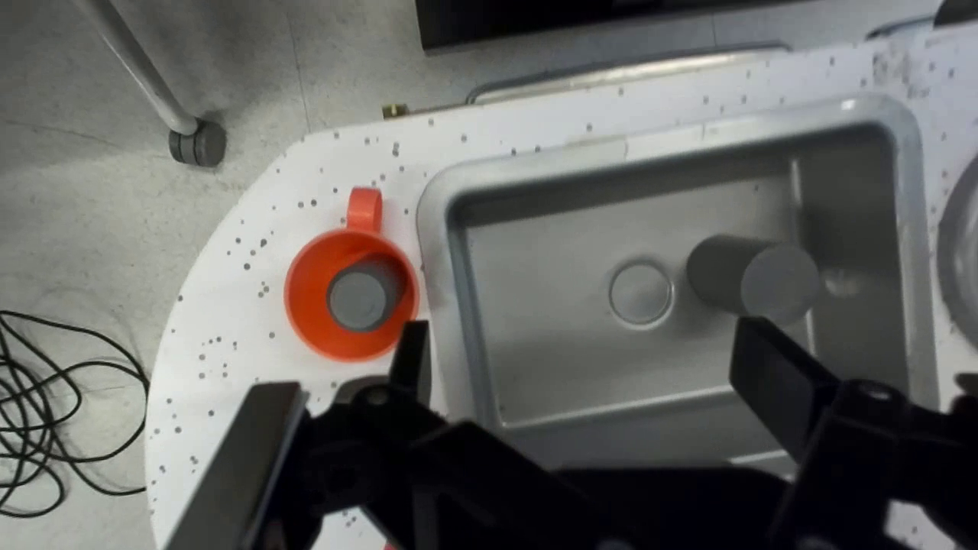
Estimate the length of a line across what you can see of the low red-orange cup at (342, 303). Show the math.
True span ≈ 5.8 cm
Edges: (307, 345), (393, 244)
Span in the image = √((393 − 307)² + (345 − 244)²) = 133 px
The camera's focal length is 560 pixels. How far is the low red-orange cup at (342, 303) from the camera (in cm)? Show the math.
Distance from the camera = focal length × true span ÷ span in the image = 560 × 5.8 ÷ 133 = 24.4 cm
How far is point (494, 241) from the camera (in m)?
0.34
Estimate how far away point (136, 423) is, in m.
0.84
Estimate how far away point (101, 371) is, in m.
0.83
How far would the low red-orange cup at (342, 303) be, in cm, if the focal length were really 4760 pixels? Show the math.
Distance from the camera = focal length × true span ÷ span in the image = 4760 × 5.8 ÷ 133 = 207.6 cm
